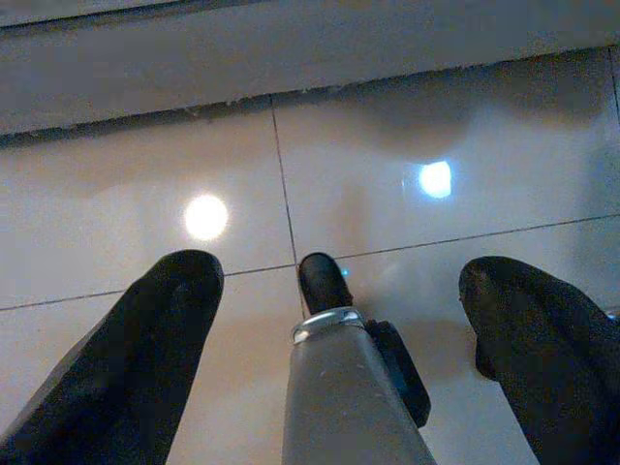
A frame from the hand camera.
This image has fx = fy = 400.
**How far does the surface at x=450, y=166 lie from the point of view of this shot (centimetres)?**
61.1 cm.

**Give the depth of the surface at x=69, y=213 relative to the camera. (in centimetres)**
61.2 cm.

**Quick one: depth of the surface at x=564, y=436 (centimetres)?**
6.6 cm.

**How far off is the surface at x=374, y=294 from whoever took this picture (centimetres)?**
62.1 cm.

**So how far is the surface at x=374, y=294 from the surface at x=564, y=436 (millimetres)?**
561 mm.

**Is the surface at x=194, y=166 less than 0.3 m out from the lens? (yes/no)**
No.

